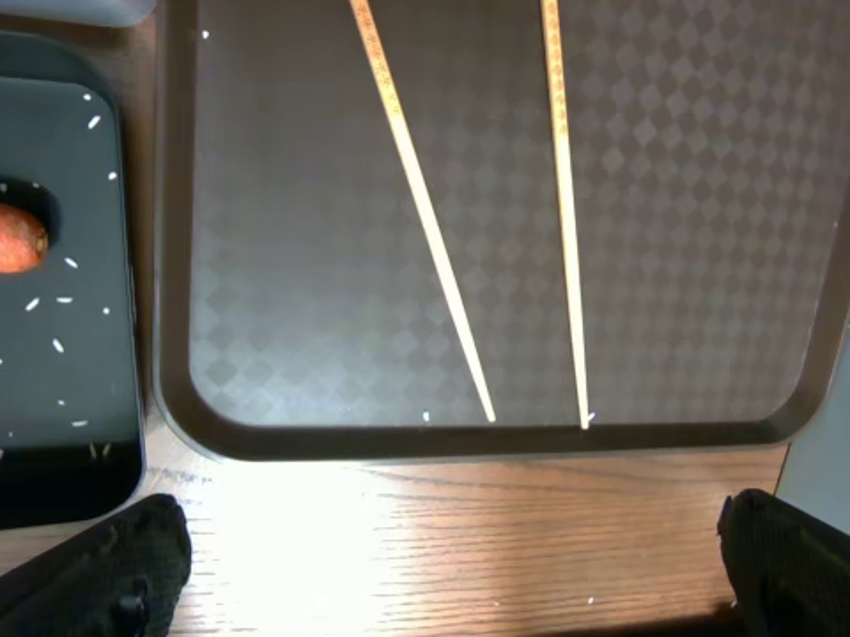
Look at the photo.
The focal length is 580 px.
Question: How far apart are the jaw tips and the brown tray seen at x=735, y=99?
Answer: around 32.8 centimetres

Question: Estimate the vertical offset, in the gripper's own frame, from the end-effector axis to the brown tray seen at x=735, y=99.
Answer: 4.1 centimetres up

